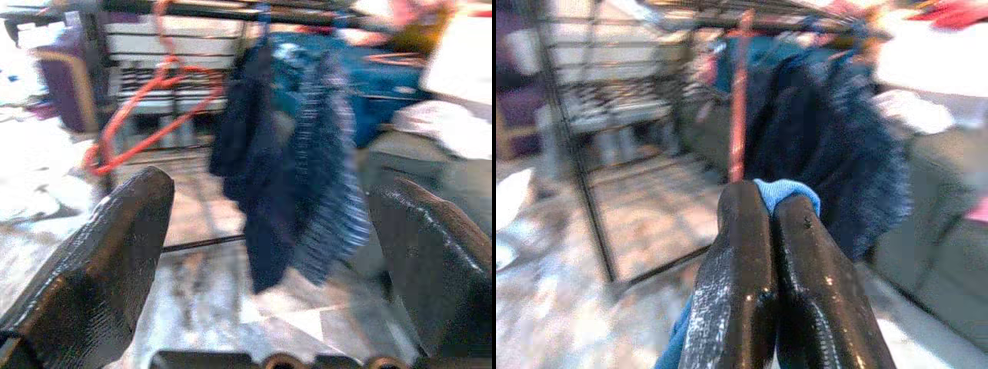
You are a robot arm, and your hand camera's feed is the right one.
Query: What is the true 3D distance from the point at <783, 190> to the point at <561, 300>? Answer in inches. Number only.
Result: 42.0
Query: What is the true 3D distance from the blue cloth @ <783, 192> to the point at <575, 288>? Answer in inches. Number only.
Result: 42.5
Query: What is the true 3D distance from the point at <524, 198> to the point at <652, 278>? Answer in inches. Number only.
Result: 19.9
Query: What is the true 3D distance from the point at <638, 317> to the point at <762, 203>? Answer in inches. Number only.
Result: 38.0
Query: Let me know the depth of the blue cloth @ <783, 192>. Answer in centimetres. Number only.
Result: 8.8
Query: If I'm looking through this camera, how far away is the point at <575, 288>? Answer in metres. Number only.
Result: 0.965
